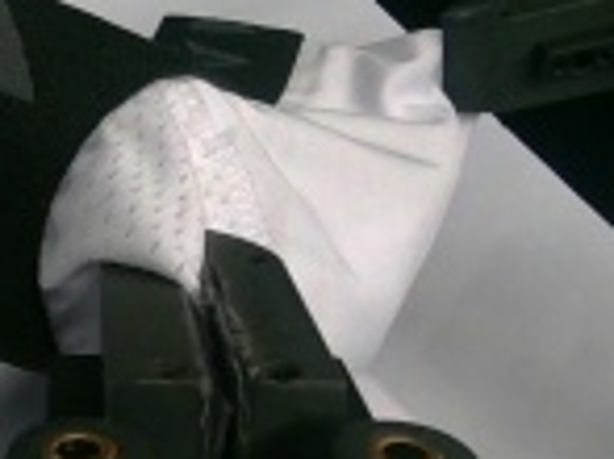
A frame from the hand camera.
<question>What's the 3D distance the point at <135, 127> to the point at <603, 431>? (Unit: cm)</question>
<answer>29.4cm</answer>
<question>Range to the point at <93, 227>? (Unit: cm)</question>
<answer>10.5cm</answer>
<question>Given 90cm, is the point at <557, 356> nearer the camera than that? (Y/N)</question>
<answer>Y</answer>
